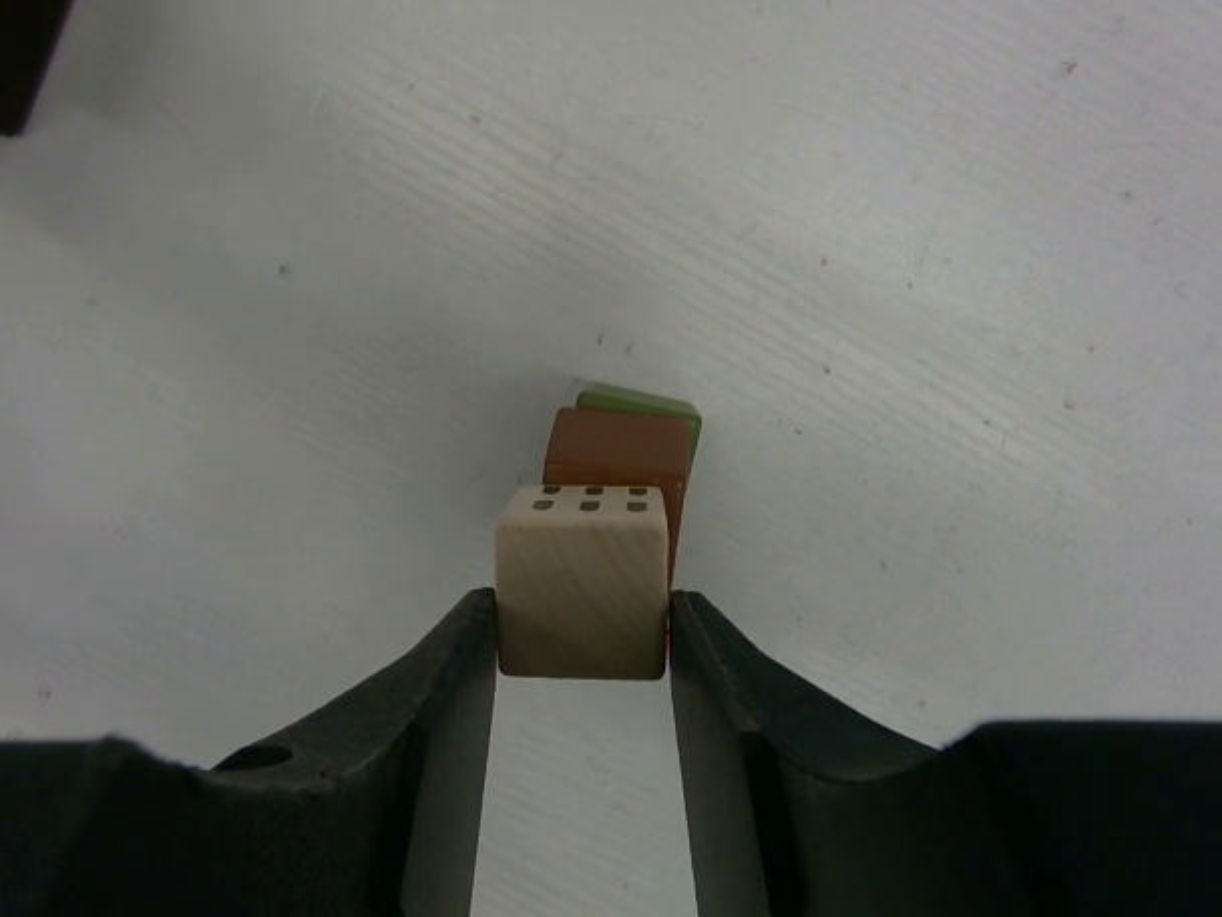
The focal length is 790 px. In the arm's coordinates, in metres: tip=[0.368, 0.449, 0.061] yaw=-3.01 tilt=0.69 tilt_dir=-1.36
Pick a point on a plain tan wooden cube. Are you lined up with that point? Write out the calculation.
Plain tan wooden cube: at (581, 552)
Where the gripper would land if lowered straight down: (587, 590)
Gap right in the image ≈ -0.001 m
Gap up in the image ≈ 0.011 m
Image right, in the arm's axes = (cos(yaw), sin(yaw)) = (cos(-3.01), sin(-3.01)) = (-0.991, -0.131)
Image up, in the arm's axes = (-sin(yaw), cos(yaw)) = (0.131, -0.991)
Move = gap right · image right + gap up · image up = -0.001 · (-0.991, -0.131) + 0.011 · (0.131, -0.991) = (0.002, -0.011) m
Goal = tip + move = (0.368, 0.449) + (0.002, -0.011) = (0.370, 0.438) m
Length of the move = √(0.002² + (-0.011)²) = 0.011 m
Lined up (within 0.02 m)? 0.011 < 0.02, so yes
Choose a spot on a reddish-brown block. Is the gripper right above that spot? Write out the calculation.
Reddish-brown block: at (593, 447)
Where the gripper would land if lowered straight down: (587, 590)
Gap right in the image ≈ -0.001 m
Gap up in the image ≈ 0.024 m
Image right, in the arm's axes = (cos(yaw), sin(yaw)) = (cos(-3.01), sin(-3.01)) = (-0.991, -0.131)
Image up, in the arm's axes = (-sin(yaw), cos(yaw)) = (0.131, -0.991)
Move = gap right · image right + gap up · image up = -0.001 · (-0.991, -0.131) + 0.024 · (0.131, -0.991) = (0.004, -0.024) m
Goal = tip + move = (0.368, 0.449) + (0.004, -0.024) = (0.372, 0.425) m
Length of the move = √(0.004² + (-0.024)²) = 0.024 m
Lined up (within 0.02 m)? 0.024 ≥ 0.02, so no
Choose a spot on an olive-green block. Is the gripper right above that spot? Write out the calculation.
Olive-green block: at (603, 397)
Where the gripper would land if lowered straight down: (587, 590)
Gap right in the image ≈ -0.001 m
Gap up in the image ≈ 0.032 m
Image right, in the arm's axes = (cos(yaw), sin(yaw)) = (cos(-3.01), sin(-3.01)) = (-0.991, -0.131)
Image up, in the arm's axes = (-sin(yaw), cos(yaw)) = (0.131, -0.991)
Move = gap right · image right + gap up · image up = -0.001 · (-0.991, -0.131) + 0.032 · (0.131, -0.991) = (0.005, -0.032) m
Goal = tip + move = (0.368, 0.449) + (0.005, -0.032) = (0.373, 0.417) m
Length of the move = √(0.005² + (-0.032)²) = 0.032 m
Lined up (within 0.02 m)? 0.032 ≥ 0.02, so no
